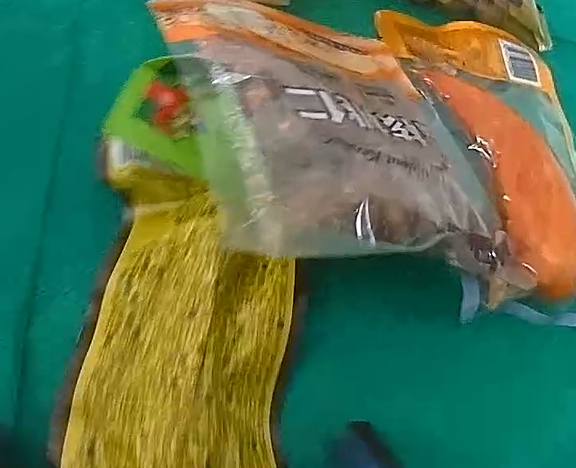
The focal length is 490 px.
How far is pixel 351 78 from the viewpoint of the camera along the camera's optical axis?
0.515 feet

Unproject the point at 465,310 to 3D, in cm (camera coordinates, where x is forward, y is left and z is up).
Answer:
(14.5, -5.6, -2.2)

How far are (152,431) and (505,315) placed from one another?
4.51 inches

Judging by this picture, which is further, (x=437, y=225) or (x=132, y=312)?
(x=437, y=225)

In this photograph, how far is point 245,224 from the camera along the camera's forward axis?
117 millimetres

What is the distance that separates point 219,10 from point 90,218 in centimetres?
8.2

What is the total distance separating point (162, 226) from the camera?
12.9cm

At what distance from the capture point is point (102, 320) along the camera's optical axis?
0.113 meters

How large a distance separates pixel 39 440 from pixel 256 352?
0.059 m

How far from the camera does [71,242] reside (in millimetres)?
133

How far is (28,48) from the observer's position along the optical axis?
0.180 m

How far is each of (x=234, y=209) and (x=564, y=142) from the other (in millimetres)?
156

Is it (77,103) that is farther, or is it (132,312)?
(77,103)

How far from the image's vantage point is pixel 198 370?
0.350 feet

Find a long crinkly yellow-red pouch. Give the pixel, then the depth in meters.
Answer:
(174, 421), 0.100 meters

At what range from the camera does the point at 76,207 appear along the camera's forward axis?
0.140m

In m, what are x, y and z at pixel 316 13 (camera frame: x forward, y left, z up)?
(0.222, -0.018, 0.106)

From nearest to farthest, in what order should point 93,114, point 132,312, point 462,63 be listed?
1. point 132,312
2. point 93,114
3. point 462,63
